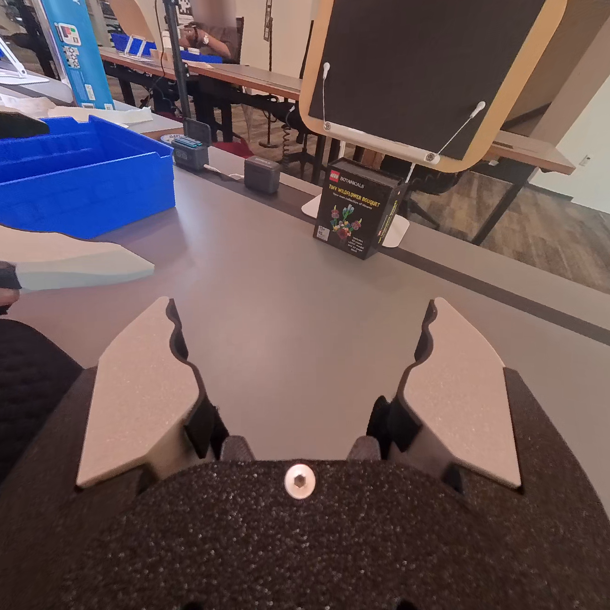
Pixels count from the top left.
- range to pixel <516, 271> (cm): 53.2
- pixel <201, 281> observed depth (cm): 36.8
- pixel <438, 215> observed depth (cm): 245.5
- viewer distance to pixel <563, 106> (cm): 337.3
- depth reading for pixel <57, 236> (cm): 12.5
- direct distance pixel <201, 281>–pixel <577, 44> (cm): 585.1
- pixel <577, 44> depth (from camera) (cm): 336.1
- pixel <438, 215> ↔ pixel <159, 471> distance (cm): 287.3
